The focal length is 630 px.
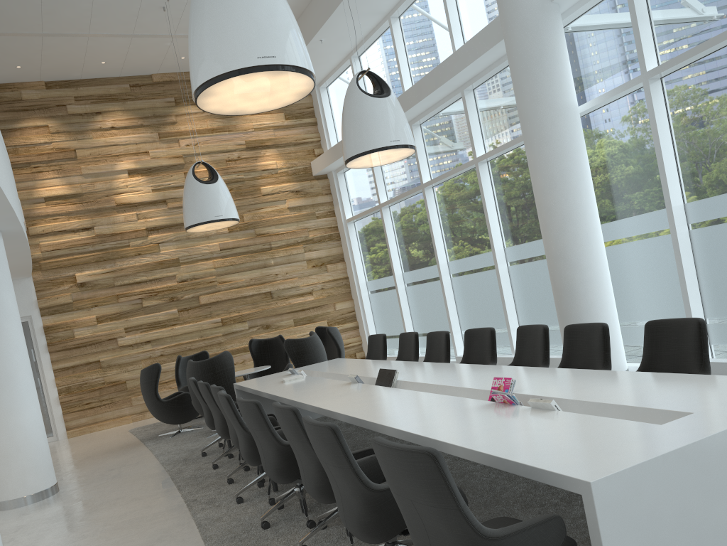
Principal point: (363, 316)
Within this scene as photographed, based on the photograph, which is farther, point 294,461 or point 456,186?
point 456,186

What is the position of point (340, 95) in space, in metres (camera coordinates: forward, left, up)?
(13.14, 0.48, 4.61)

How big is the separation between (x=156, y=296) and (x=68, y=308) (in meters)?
1.61

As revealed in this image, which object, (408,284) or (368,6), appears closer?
(368,6)

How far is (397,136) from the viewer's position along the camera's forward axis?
23.4 feet

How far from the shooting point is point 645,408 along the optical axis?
303 cm

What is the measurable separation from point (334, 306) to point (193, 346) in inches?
122

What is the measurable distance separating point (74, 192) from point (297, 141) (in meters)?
4.60

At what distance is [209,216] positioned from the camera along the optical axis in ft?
31.7

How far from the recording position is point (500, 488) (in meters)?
4.46

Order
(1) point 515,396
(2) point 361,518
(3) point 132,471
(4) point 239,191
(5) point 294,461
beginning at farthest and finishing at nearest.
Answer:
(4) point 239,191 → (3) point 132,471 → (5) point 294,461 → (1) point 515,396 → (2) point 361,518

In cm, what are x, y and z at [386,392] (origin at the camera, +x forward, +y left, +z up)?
(506, -19, -60)

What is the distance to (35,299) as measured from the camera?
11752 mm

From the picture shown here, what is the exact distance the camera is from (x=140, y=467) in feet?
25.6

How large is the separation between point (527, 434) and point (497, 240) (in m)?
6.80

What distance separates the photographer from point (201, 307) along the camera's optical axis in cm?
1280

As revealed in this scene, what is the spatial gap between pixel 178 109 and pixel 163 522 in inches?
384

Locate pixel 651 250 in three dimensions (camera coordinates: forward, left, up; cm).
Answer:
(707, -323, 74)

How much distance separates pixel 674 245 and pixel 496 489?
146 inches

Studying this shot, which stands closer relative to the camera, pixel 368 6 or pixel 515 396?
pixel 515 396

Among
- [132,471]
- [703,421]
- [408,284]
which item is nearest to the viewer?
[703,421]

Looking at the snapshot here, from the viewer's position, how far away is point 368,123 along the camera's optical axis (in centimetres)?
712

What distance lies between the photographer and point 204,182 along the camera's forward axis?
9776mm
